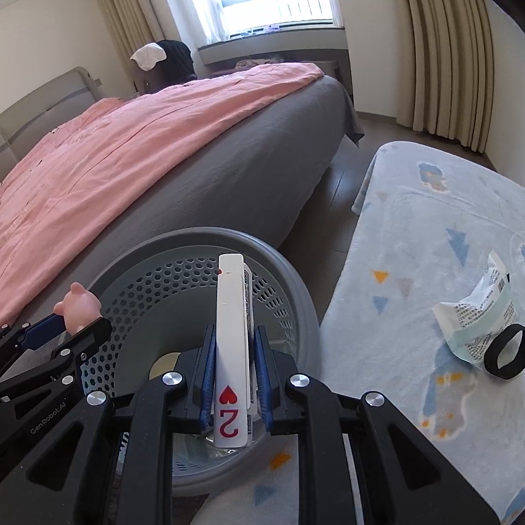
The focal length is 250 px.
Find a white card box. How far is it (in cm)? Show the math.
Pixel: (232, 343)
Edges: (216, 351), (250, 351)
Span in the image = 250 - 216 = 34 px
Actual span ≈ 1.5 cm
Distance from the camera = focal length · actual span / span in the image = 250 · 1.5 / 34 = 11.0 cm
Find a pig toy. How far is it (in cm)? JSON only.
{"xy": [80, 307], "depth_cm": 15.4}
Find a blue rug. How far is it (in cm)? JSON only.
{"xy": [437, 226], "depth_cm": 21.4}
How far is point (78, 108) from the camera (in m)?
1.47
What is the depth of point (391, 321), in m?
0.17
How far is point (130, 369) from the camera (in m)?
0.30
